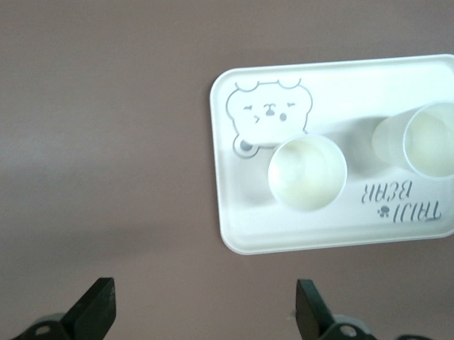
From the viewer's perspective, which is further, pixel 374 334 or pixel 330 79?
pixel 374 334

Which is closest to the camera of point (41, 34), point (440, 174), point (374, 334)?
point (440, 174)

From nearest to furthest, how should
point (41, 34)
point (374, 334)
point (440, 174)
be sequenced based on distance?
1. point (440, 174)
2. point (41, 34)
3. point (374, 334)

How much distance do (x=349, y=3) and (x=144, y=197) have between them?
33.5 centimetres

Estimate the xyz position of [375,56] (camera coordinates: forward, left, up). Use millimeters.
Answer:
(370, -178, 135)

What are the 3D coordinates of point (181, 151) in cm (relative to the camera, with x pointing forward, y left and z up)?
(37.4, 5.5, 2.2)

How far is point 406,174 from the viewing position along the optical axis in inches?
15.15

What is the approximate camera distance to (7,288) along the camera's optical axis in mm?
383

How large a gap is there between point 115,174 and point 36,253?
0.144 meters

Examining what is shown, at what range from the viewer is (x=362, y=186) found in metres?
0.384

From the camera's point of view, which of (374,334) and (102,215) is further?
(374,334)

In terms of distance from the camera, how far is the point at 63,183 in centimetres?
37.2

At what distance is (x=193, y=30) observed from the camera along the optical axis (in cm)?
36.0

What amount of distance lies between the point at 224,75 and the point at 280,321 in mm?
321

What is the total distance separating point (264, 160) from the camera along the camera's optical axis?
0.376 meters

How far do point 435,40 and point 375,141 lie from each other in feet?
0.459

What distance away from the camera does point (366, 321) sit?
405 mm

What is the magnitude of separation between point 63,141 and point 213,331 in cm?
30.8

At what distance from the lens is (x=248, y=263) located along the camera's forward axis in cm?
39.1

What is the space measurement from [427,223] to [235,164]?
25.9cm

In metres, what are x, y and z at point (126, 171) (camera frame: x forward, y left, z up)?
(0.374, 0.122, -0.002)

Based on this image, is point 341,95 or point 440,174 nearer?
point 440,174

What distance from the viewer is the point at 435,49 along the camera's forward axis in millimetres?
371
